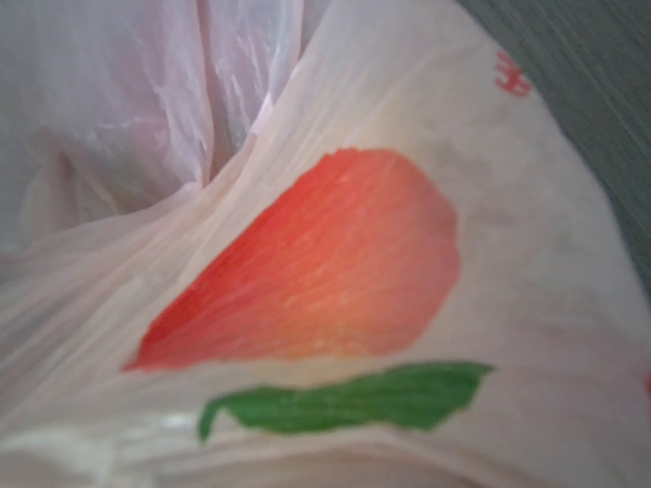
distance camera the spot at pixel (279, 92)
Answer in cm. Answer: 8.5 cm
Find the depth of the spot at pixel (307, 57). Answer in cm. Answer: 8.5 cm
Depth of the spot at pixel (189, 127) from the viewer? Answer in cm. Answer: 8.8 cm
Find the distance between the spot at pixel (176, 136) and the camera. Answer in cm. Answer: 8.8 cm
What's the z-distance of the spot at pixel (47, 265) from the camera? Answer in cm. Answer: 7.3 cm
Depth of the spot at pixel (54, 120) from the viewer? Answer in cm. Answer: 8.5 cm
